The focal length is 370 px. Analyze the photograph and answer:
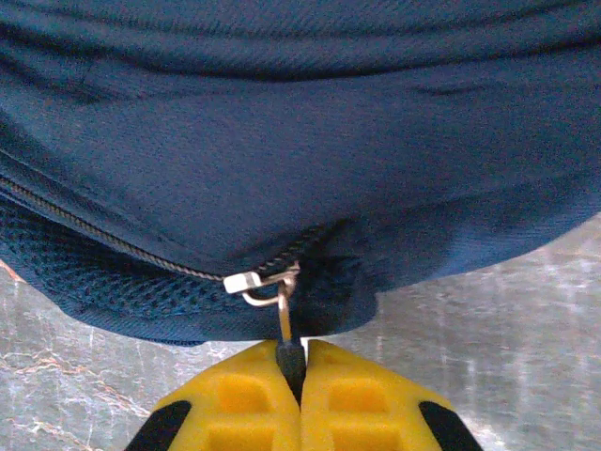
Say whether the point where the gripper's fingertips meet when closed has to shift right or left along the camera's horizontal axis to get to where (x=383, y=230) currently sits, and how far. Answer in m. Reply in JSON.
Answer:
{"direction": "right", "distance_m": 0.020}

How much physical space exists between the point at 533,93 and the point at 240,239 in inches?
2.94

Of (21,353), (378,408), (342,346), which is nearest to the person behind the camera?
(378,408)

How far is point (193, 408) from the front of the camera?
0.06 m

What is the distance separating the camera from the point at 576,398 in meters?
0.10

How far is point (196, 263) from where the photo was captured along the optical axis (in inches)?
3.74

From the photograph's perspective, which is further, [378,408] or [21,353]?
[21,353]

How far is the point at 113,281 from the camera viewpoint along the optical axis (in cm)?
10.2

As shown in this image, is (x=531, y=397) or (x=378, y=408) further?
(x=531, y=397)

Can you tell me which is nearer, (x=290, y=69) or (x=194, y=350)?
(x=290, y=69)

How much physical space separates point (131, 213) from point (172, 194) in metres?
0.01

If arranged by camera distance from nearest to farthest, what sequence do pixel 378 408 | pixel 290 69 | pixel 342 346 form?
pixel 378 408, pixel 290 69, pixel 342 346

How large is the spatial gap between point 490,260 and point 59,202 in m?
0.11

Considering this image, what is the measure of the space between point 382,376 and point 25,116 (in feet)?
0.35

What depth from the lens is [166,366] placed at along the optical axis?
139 mm

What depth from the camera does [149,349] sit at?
14.1 centimetres

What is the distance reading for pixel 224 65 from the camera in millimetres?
91

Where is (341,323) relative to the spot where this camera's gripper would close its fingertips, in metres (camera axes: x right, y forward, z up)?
(0.009, 0.001, 0.009)

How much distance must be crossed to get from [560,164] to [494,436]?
0.254ft

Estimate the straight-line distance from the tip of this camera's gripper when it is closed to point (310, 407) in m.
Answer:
0.03

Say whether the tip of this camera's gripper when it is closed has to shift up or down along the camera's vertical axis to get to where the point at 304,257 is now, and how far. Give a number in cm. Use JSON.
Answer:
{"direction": "up", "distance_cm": 2.6}

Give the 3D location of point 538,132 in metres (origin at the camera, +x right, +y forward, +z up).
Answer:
(0.053, 0.082, 0.020)

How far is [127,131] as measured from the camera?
89mm

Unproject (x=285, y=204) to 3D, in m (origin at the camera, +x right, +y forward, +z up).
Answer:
(-0.004, 0.085, 0.004)

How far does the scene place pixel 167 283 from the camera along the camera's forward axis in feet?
0.33

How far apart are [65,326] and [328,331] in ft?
0.41

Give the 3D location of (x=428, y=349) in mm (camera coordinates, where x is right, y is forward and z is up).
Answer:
(37, 110, -38)
